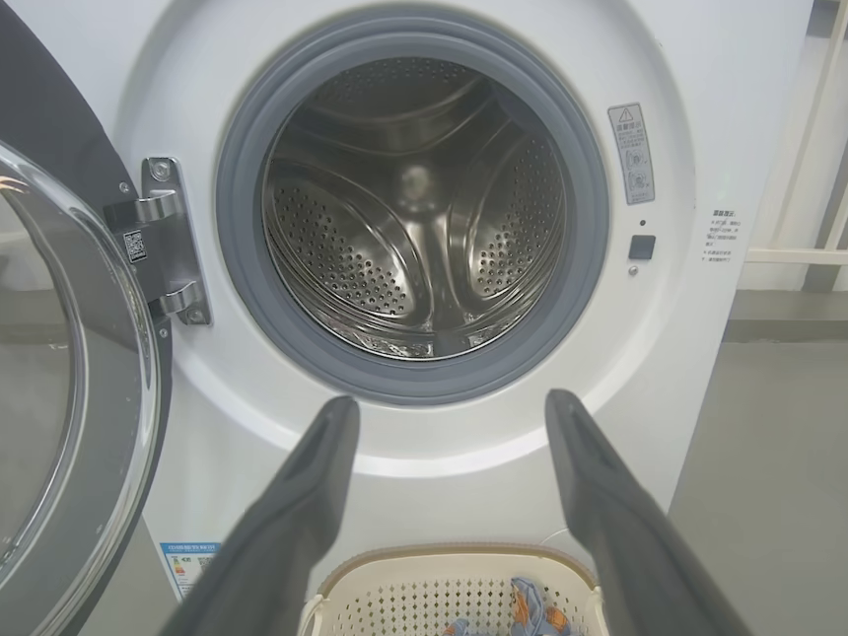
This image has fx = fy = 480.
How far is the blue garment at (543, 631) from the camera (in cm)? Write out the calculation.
Real size ≈ 7.2 cm
Edge pixels: (511, 628), (573, 634)
Size in the image = √((573 - 511)² + (634 - 628)²) = 62 px
Depth = focal length × real size / size in the image = 480 × 7.2 / 62 = 55.7 cm
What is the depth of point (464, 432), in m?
0.519
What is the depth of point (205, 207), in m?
0.392
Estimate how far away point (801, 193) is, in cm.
141.7
